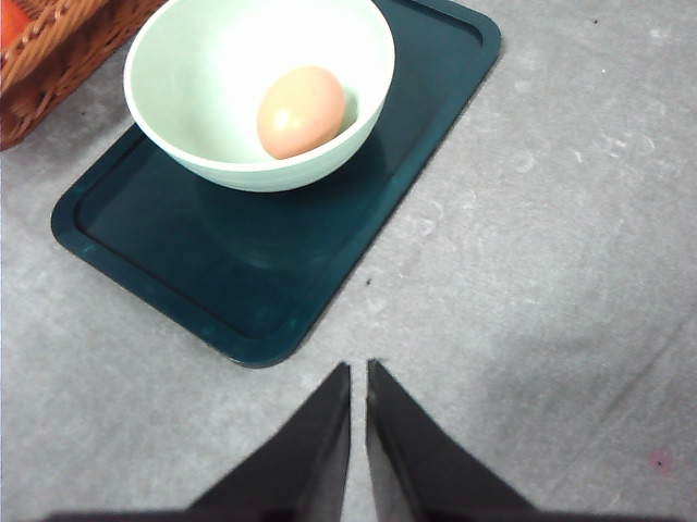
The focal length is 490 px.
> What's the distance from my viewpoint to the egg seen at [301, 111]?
Roughly 25.6 centimetres
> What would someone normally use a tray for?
A tray is normally used for carrying or serving food and dishes.
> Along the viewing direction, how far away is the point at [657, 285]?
Roughly 25.7 centimetres
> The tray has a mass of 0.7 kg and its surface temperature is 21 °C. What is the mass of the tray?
The tray has a mass of 0.7 kg.
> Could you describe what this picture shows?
A pale green bowl holding an egg sits on a dark tray on a grey surface, with part of a wicker basket in the corner and dark gripper fingers at the bottom edge.
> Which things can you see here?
Bowl, egg, tray, part of a wicker basket, gripper fingers
